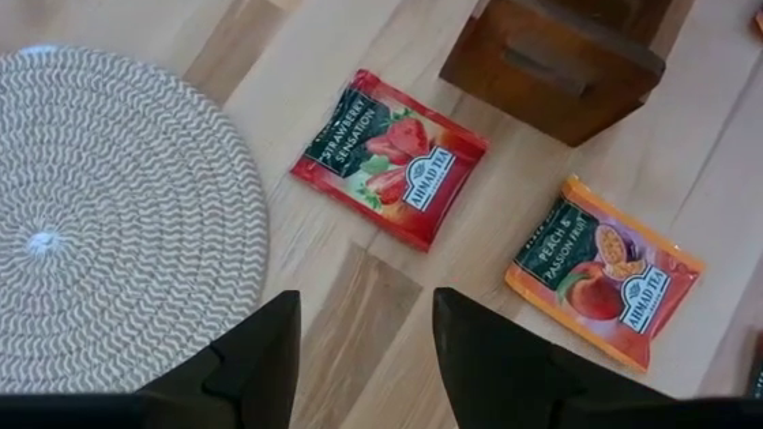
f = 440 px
(1) Compared with the jaws, is the round white woven disc on the left or the right?
Solution: left
(2) how much further forward from the fingertips to the round white woven disc
Solution: That'd be 9.7 cm.
